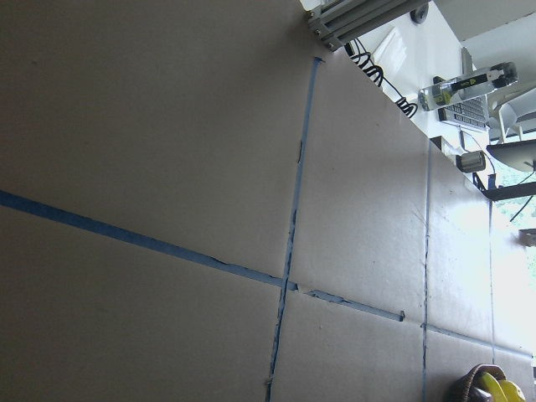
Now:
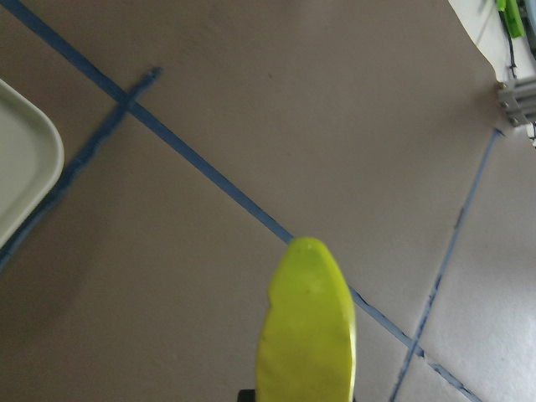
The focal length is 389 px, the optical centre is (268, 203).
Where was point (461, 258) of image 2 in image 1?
[311, 188]
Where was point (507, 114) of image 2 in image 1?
[322, 40]
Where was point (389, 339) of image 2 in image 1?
[258, 286]
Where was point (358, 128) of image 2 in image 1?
[163, 93]
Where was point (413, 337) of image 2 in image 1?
[282, 275]
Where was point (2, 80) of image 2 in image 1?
out of view
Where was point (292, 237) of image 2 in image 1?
[120, 227]
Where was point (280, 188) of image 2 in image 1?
[87, 182]
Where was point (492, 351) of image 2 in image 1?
[362, 259]
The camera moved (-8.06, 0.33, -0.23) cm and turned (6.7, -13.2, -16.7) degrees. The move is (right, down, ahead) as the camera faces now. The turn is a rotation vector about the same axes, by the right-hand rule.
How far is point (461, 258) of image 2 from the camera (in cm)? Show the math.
Same point in image 1: (311, 188)
Lens distortion: small
With the camera's turn undone = (311, 188) rotated by (-6.7, 13.2, 16.7) degrees = (401, 261)
Parallax in x = 401 - 461 = -60 px
Pixels from centre = 401 - 268 = 133 px
Depth = (focal length * move right - pixels from centre * move ahead) / parallax = (389 * (-8.06) - 133 * (-0.23)) / (-60) = (-3135.34 - (-30.59)) / (-60) = -3104.75 / (-60) = 51.7 cm
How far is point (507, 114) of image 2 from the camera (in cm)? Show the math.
Same point in image 1: (322, 40)
Lens distortion: small
With the camera's turn undone = (322, 40) rotated by (-6.7, 13.2, 16.7) degrees = (454, 117)
Parallax in x = 454 - 507 = -53 px
Pixels from centre = 454 - 268 = 186 px
Depth = (focal length * move right - pixels from centre * move ahead) / parallax = (389 * (-8.06) - 186 * (-0.23)) / (-53) = (-3135.34 - (-42.78)) / (-53) = -3092.56 / (-53) = 58.4 cm
